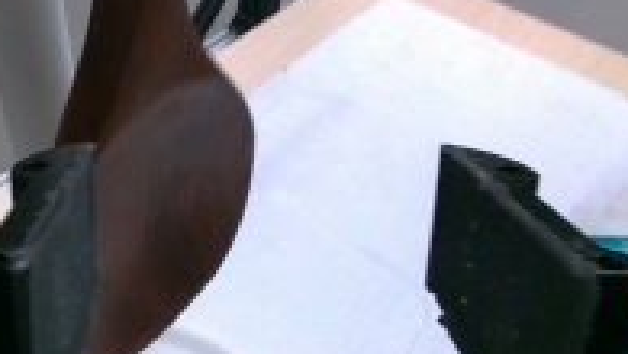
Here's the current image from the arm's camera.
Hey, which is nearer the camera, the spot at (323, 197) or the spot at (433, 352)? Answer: spot at (433, 352)
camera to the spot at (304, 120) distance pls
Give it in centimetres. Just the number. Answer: 60.3
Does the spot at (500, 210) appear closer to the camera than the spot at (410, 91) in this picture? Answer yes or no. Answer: Yes.
